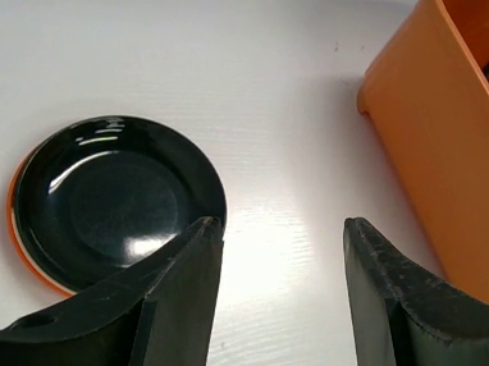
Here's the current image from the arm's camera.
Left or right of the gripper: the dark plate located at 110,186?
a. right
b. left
b.
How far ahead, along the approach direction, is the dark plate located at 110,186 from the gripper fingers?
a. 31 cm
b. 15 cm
b.
